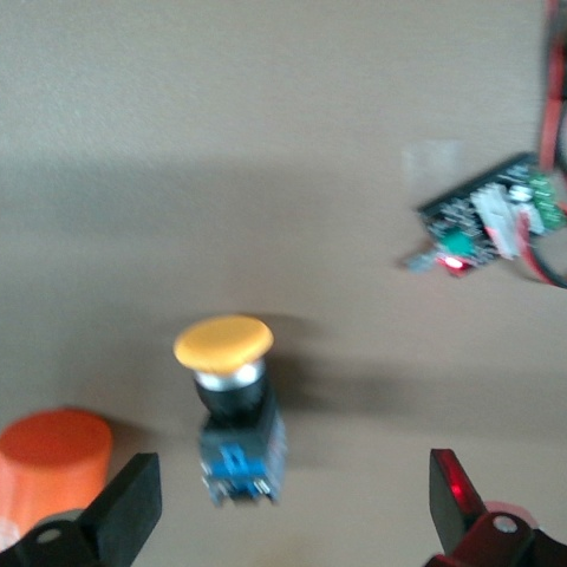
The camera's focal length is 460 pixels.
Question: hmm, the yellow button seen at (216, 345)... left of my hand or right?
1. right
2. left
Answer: 2

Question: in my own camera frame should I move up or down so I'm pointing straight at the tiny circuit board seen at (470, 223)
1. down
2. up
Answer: 2

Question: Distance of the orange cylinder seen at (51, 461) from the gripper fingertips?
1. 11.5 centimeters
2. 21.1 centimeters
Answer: 1

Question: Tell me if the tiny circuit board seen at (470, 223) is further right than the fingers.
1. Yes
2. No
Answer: 1

